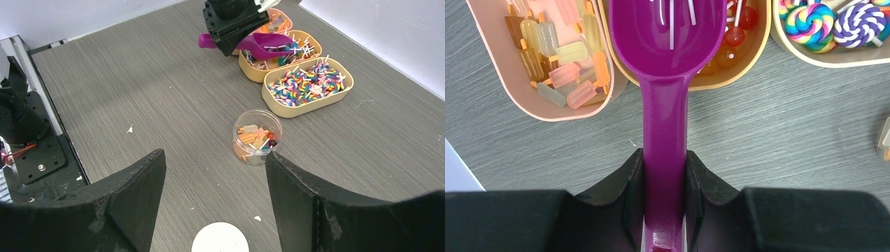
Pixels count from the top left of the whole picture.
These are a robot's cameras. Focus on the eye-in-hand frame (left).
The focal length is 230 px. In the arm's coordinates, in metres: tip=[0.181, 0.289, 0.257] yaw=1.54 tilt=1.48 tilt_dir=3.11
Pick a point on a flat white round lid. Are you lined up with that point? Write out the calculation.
Flat white round lid: at (219, 239)
Spot straight below the gripper: (210, 228)
Gap right in the image ≈ 0.014 m
Gap up in the image ≈ -0.015 m
Image right, in the arm's axes = (cos(yaw), sin(yaw)) = (cos(1.54), sin(1.54)) = (0.031, 1.000)
Image up, in the arm's axes = (-sin(yaw), cos(yaw)) = (-1.000, 0.031)
Move = gap right · image right + gap up · image up = 0.014 · (0.031, 1.000) + (-0.015) · (-1.000, 0.031) = (0.015, 0.014) m
Goal = tip + move = (0.181, 0.289) + (0.015, 0.014) = (0.196, 0.303) m
Length of the move = √(0.015² + 0.014²) = 0.021 m
Lined up (within 0.02 m)? 0.021 ≥ 0.02, so no
